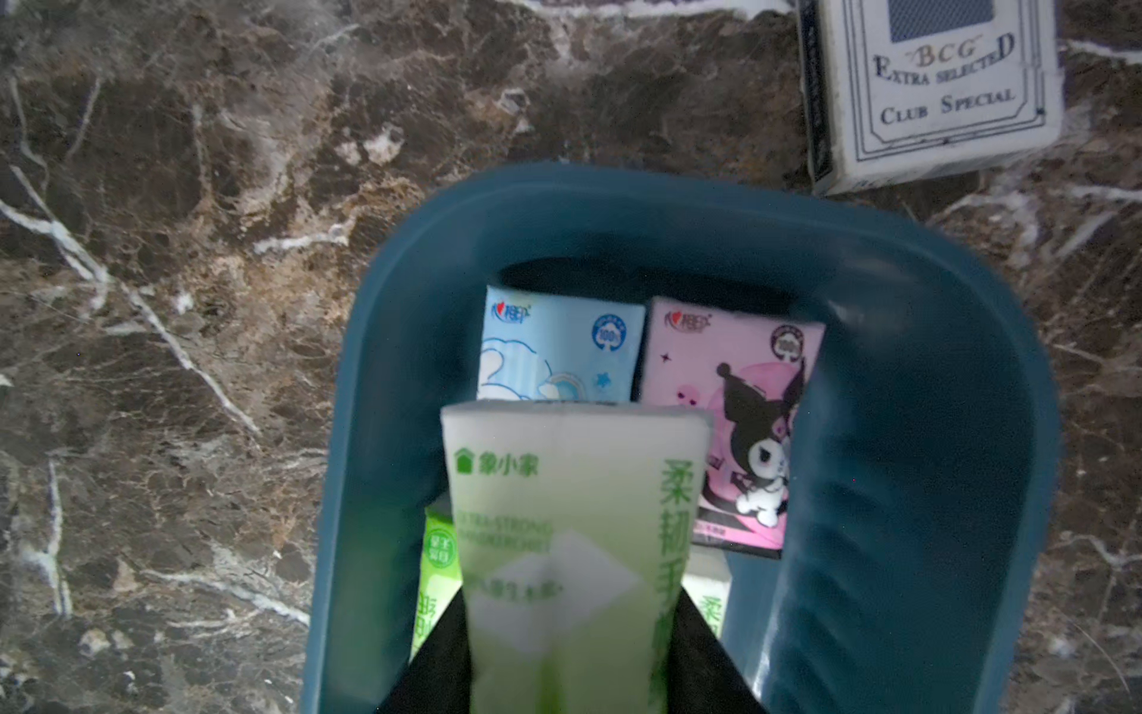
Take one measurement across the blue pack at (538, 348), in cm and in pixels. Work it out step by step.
Actual size ≈ 5.1 cm
Opposite edges: (482, 341), (636, 361)
Size in the image = √((636 - 482)² + (361 - 341)²) = 155 px
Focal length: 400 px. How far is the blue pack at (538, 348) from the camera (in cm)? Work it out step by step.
Distance from the camera = focal length · actual size / size in the image = 400 · 5.1 / 155 = 13.2 cm
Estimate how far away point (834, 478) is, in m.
0.149
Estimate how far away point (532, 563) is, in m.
0.073
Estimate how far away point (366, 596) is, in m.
0.118
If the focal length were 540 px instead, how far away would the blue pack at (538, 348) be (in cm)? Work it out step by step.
Distance from the camera = focal length · actual size / size in the image = 540 · 5.1 / 155 = 17.8 cm
